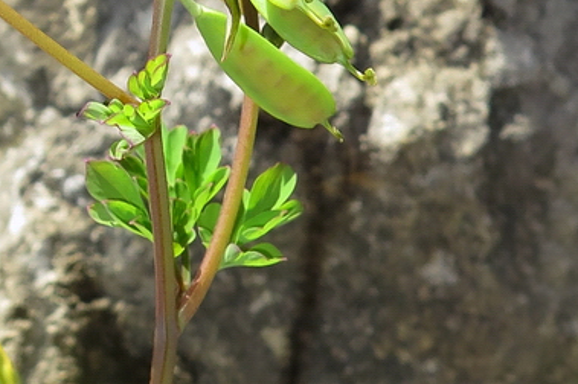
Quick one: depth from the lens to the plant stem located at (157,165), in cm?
15.9 cm.
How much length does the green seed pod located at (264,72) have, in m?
0.017 m.
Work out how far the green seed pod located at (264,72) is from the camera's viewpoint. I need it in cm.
13.9 cm.
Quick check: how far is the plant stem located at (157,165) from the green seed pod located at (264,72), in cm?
2.3 cm.
